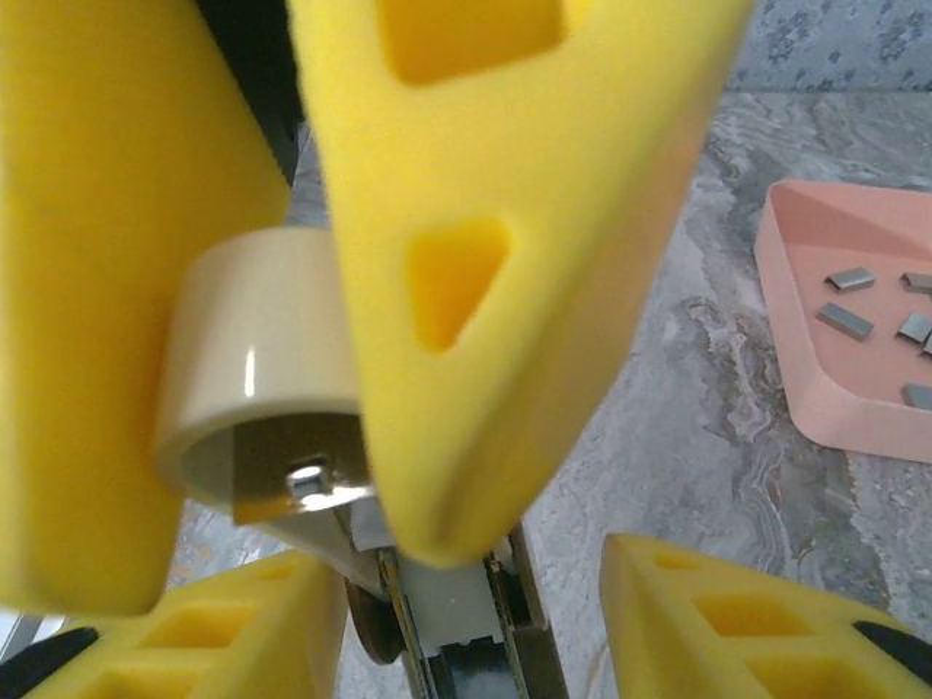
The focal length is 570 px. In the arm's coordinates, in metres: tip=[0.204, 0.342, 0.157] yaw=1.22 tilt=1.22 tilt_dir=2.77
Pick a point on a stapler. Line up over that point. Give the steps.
Stapler: pixel (452, 631)
Where the gripper would land: below the image
Error right in the image ≈ -0.004 m
Error up in the image ≈ -0.010 m (measured in the arm's xy plane; from this camera angle, the point appears above the landing spot)
Image right, in the arm's axes = (cos(yaw), sin(yaw)) = (cos(1.22), sin(1.22)) = (0.344, 0.939)
Image up, in the arm's axes = (-sin(yaw), cos(yaw)) = (-0.939, 0.344)
Move = error right · image right + error up · image up = -0.004 · (0.344, 0.939) + (-0.010) · (-0.939, 0.344) = (0.008, -0.007) m
Target = tip + move = (0.204, 0.342) + (0.008, -0.007) = (0.212, 0.335) m
Length of the move = √(0.008² + (-0.007)²) = 0.011 m
Already lined up (within 0.02 m)? 0.011 < 0.02, so yes
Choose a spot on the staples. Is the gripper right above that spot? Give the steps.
Staples: pixel (849, 277)
Where the gripper would land: below the image
Error right in the image ≈ 0.242 m
Error up in the image ≈ 0.234 m
Image right, in the arm's axes = (cos(yaw), sin(yaw)) = (cos(1.22), sin(1.22)) = (0.344, 0.939)
Image up, in the arm's axes = (-sin(yaw), cos(yaw)) = (-0.939, 0.344)
Move = error right · image right + error up · image up = 0.242 · (0.344, 0.939) + 0.234 · (-0.939, 0.344) = (-0.136, 0.308) m
Target = tip + move = (0.204, 0.342) + (-0.136, 0.308) = (0.068, 0.650) m
Length of the move = √((-0.136)² + 0.308²) = 0.337 m
Lined up (within 0.02 m)? 0.337 ≥ 0.02, so no
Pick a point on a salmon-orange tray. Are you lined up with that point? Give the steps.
Salmon-orange tray: pixel (830, 393)
Where the gripper would land: below the image
Error right in the image ≈ 0.162 m
Error up in the image ≈ 0.118 m
Image right, in the arm's axes = (cos(yaw), sin(yaw)) = (cos(1.22), sin(1.22)) = (0.344, 0.939)
Image up, in the arm's axes = (-sin(yaw), cos(yaw)) = (-0.939, 0.344)
Move = error right · image right + error up · image up = 0.162 · (0.344, 0.939) + 0.118 · (-0.939, 0.344) = (-0.055, 0.193) m
Target = tip + move = (0.204, 0.342) + (-0.055, 0.193) = (0.149, 0.535) m
Length of the move = √((-0.055)² + 0.193²) = 0.201 m
Lined up (within 0.02 m)? 0.201 ≥ 0.02, so no
